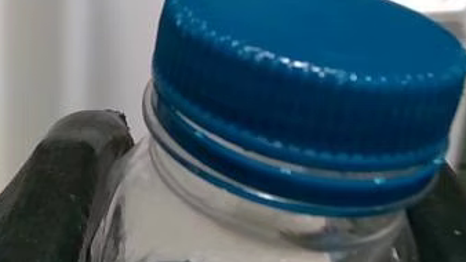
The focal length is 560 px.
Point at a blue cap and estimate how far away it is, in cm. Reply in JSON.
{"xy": [302, 72], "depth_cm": 5.3}
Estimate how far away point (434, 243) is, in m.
0.06
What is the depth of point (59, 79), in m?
0.27
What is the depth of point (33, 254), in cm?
6.1
